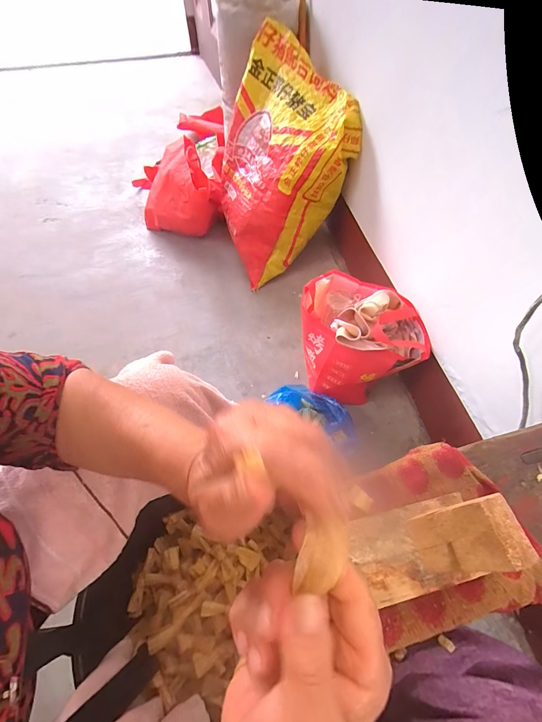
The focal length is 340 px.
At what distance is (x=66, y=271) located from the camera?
1.192m

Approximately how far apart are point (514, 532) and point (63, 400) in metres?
0.351

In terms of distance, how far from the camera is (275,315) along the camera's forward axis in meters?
1.058

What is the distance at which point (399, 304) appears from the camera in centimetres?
77.6

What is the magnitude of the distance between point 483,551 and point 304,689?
16.6 cm

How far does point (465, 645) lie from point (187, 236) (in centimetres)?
137.7

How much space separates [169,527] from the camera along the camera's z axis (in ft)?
1.681

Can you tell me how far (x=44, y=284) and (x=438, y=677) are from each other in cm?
142.9

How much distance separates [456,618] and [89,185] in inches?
71.22

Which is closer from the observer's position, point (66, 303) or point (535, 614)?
point (535, 614)

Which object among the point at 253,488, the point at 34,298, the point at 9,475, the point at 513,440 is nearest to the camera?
the point at 253,488

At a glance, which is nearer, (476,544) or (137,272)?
(476,544)

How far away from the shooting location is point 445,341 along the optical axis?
70.6cm

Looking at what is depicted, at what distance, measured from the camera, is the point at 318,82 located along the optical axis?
0.917m

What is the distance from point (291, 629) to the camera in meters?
0.148

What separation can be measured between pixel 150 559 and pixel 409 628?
358 mm

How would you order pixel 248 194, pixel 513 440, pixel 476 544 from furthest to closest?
pixel 248 194
pixel 513 440
pixel 476 544

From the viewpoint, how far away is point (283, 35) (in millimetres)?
943

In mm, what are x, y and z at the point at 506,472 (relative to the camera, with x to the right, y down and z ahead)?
(260, 124, 374)

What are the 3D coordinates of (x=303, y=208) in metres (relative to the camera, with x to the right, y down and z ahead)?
(0.095, -0.445, 0.984)

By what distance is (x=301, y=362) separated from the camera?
944mm

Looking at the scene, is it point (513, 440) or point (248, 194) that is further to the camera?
point (248, 194)

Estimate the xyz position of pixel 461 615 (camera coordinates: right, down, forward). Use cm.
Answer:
(17.3, 23.1, 30.6)
